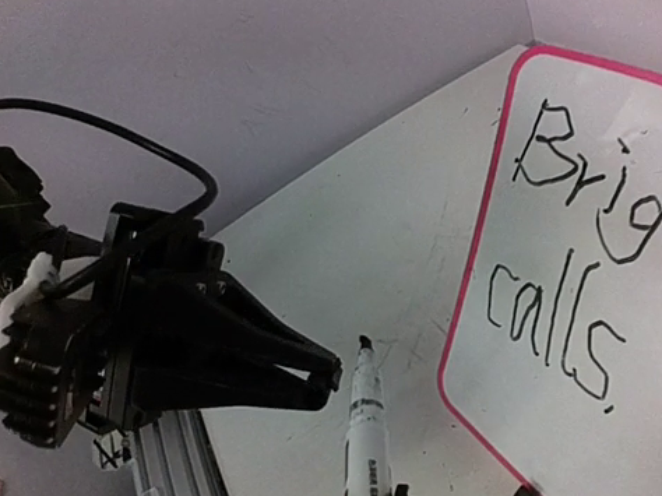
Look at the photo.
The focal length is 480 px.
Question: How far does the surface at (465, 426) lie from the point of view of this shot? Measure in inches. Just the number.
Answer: 13.7

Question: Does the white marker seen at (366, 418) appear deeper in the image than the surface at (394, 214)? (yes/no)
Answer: No

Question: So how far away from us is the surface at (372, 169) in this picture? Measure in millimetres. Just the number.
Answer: 664

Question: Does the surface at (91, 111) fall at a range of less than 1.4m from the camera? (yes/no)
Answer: Yes

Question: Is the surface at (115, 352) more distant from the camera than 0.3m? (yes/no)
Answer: No

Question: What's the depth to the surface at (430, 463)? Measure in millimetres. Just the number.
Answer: 357

